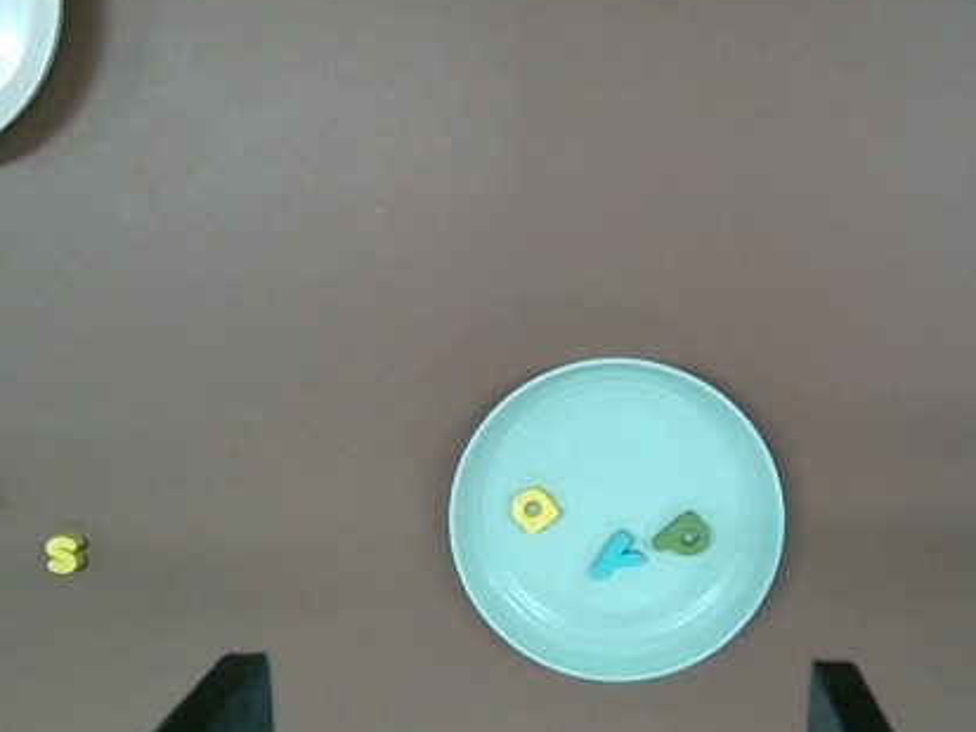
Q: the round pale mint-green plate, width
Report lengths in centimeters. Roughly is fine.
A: 20
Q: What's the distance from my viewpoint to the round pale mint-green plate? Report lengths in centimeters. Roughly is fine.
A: 55
